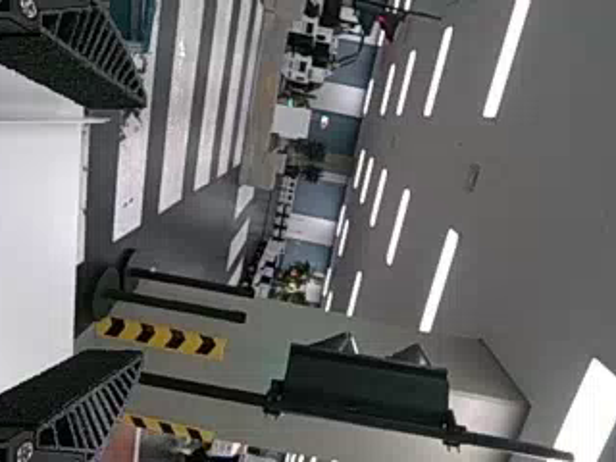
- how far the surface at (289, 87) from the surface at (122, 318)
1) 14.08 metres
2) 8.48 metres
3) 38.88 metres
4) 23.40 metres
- 2
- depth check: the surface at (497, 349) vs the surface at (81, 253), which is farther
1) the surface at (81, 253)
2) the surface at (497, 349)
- 2
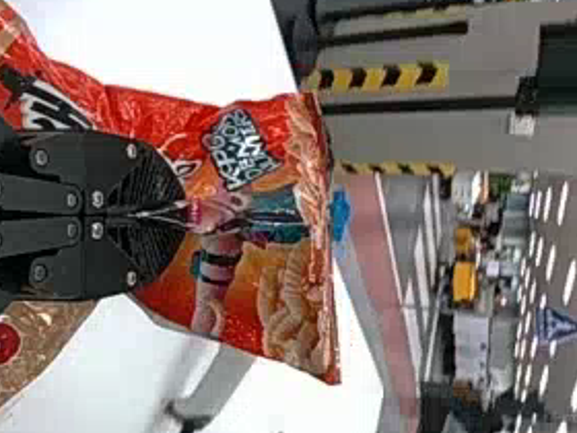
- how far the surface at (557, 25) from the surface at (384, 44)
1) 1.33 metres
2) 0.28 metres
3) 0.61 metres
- 1
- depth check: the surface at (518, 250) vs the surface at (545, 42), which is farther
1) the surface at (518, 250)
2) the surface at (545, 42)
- 1
